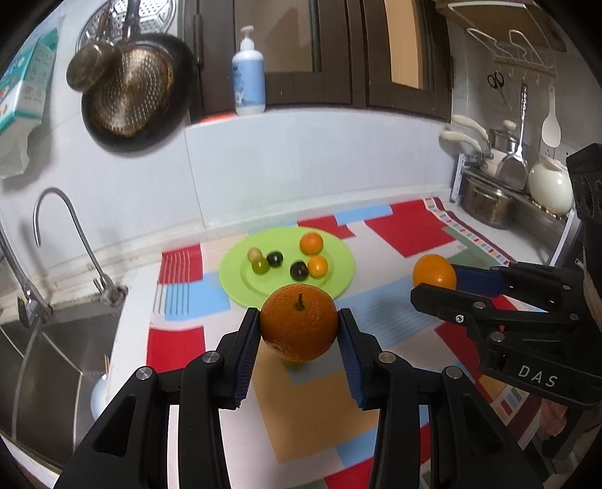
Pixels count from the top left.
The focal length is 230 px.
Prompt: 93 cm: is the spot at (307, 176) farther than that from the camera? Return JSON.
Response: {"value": false}

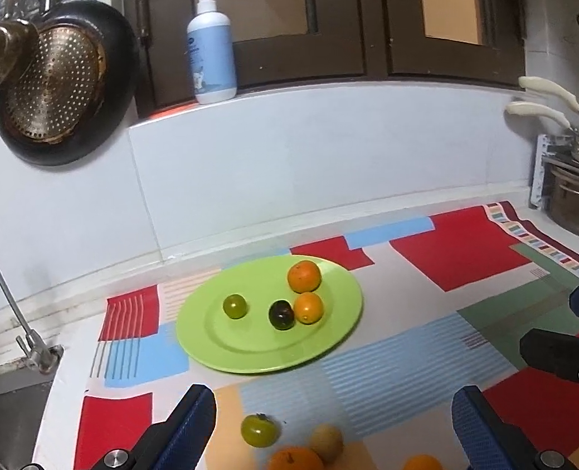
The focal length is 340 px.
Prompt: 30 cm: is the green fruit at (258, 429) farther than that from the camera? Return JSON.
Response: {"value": false}

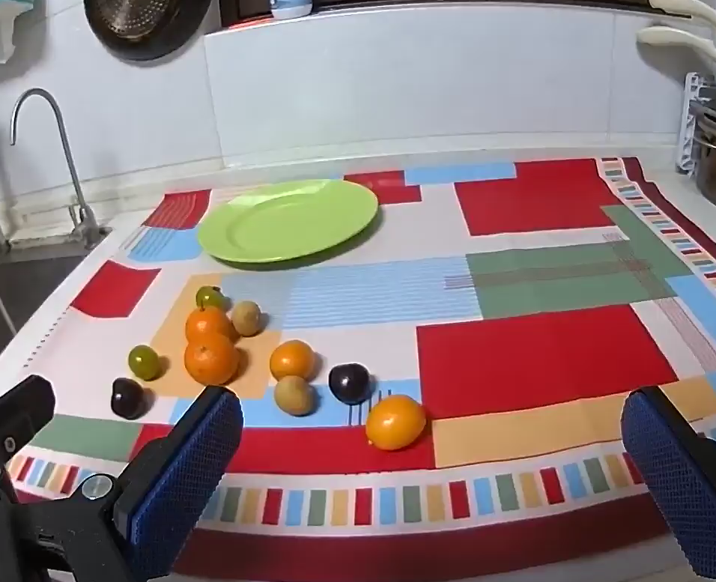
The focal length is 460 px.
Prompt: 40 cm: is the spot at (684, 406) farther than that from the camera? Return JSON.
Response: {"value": false}

